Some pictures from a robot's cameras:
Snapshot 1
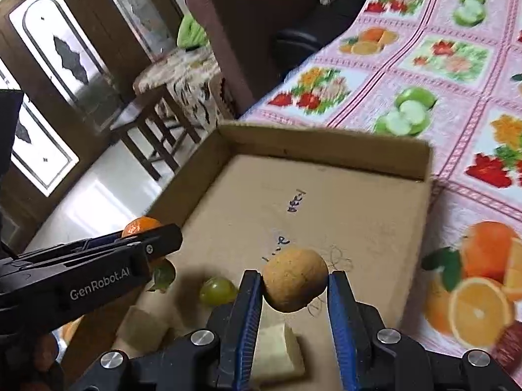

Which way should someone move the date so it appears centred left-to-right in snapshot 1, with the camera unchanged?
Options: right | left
left

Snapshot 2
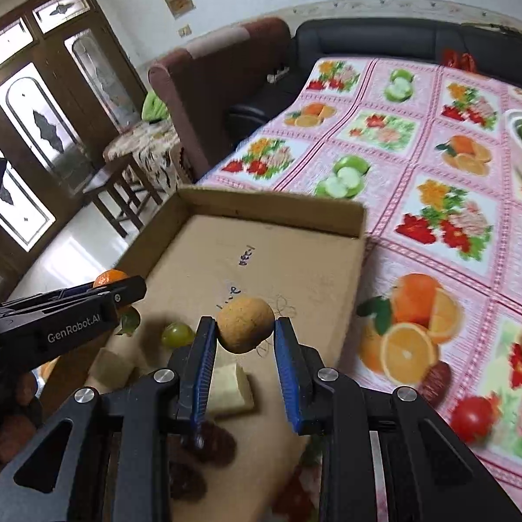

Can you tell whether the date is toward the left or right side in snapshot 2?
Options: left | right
right

